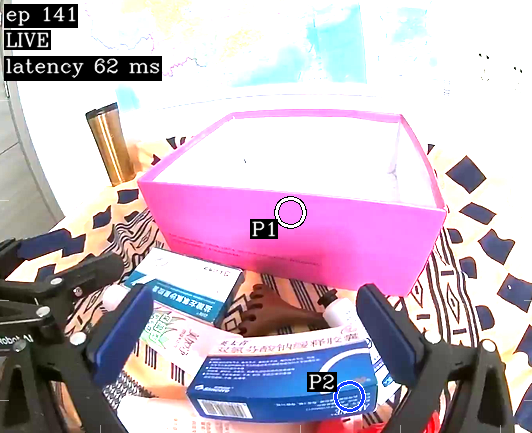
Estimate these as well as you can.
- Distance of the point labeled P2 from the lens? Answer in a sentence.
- Its depth is about 90 millimeters.
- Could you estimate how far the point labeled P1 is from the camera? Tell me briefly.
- About 184 millimeters.
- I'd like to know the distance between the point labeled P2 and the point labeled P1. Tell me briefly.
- Straight line: 132 millimeters.
